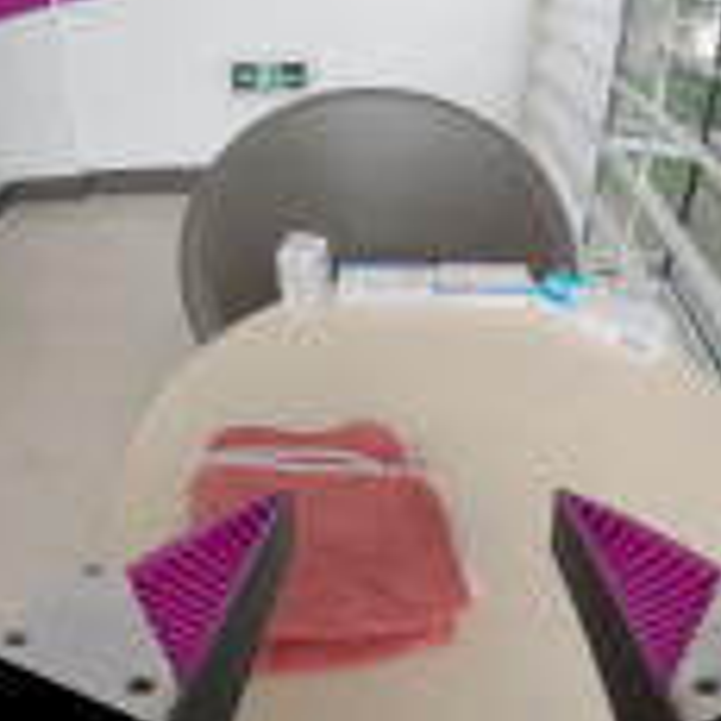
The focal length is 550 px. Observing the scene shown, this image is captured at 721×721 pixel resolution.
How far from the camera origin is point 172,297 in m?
1.914

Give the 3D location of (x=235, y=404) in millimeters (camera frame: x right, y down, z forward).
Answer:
(-119, 43, 511)

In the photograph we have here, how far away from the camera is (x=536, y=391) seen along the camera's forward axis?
50.8 cm

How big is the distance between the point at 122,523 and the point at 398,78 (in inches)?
85.87

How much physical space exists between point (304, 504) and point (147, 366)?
1.431 meters

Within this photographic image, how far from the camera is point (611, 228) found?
127.2 centimetres

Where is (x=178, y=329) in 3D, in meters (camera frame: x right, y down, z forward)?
(-0.617, -0.093, 1.788)

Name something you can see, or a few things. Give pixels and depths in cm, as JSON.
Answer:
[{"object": "pale round counter", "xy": [448, 398], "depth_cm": 50.9}]

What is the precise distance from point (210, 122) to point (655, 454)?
241.9 centimetres

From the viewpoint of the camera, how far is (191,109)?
7.457ft

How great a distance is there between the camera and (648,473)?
426 mm

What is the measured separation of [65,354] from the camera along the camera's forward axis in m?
1.694

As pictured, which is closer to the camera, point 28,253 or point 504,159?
point 504,159

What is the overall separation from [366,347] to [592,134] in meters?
1.150

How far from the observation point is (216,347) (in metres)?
0.572

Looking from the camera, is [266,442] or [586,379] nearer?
[266,442]

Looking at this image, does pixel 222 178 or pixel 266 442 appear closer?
pixel 266 442

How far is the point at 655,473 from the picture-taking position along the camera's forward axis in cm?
42.6
